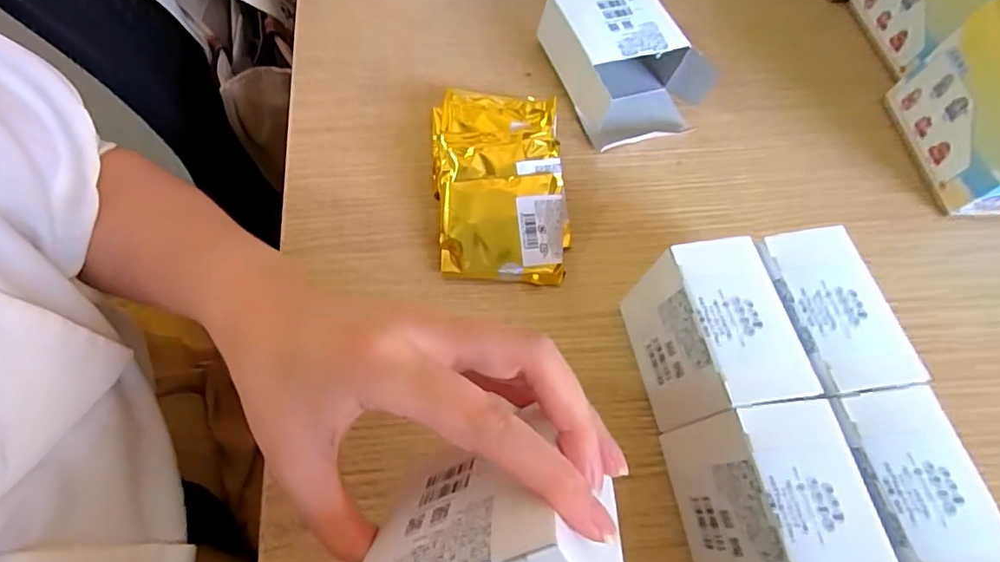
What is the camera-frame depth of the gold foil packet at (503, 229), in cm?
33.1
